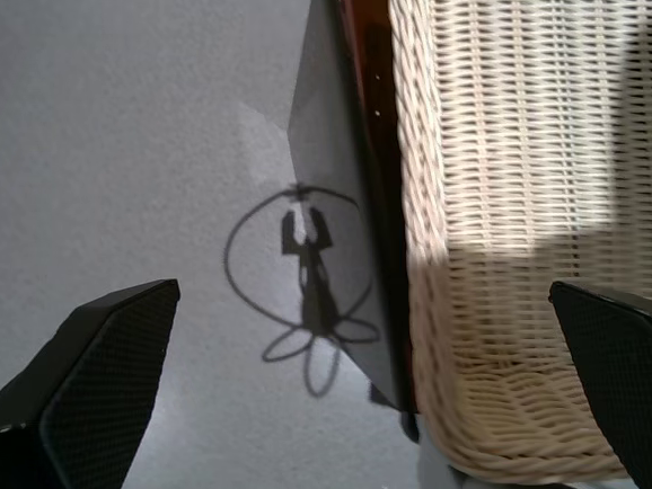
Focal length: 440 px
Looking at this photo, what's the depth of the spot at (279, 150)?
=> I'd estimate 61.5 centimeters.
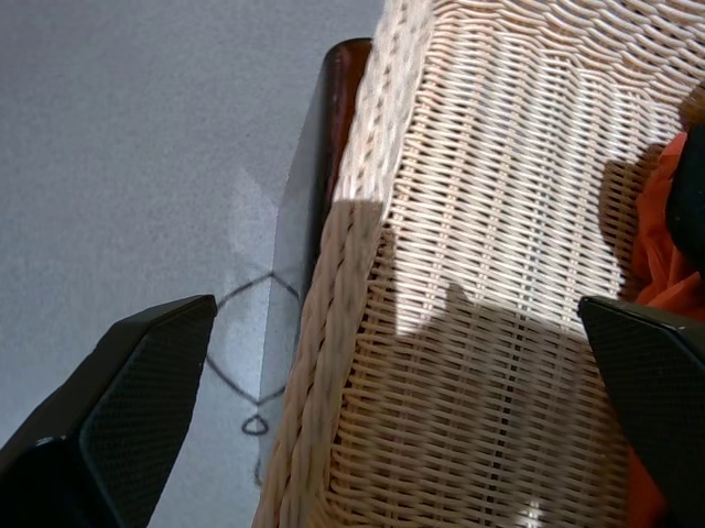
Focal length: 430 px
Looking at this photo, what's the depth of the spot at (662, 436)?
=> I'd estimate 7.8 centimeters.
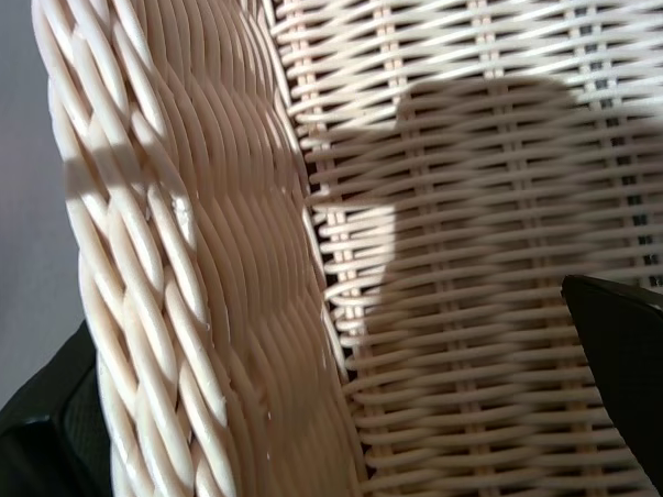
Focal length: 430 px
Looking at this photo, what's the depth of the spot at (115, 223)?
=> I'd estimate 7.4 centimeters.
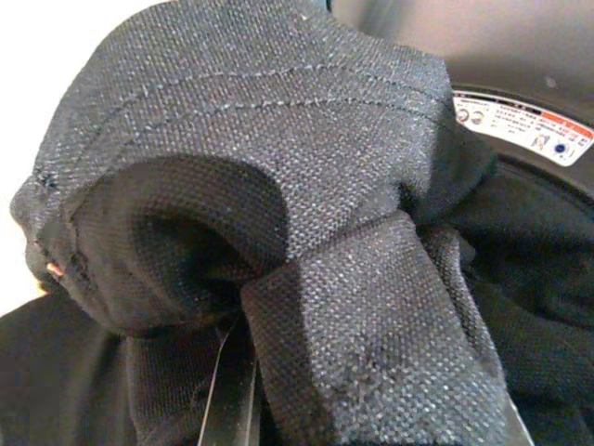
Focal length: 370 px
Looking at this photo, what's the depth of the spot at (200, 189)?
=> I'd estimate 6.1 centimeters.
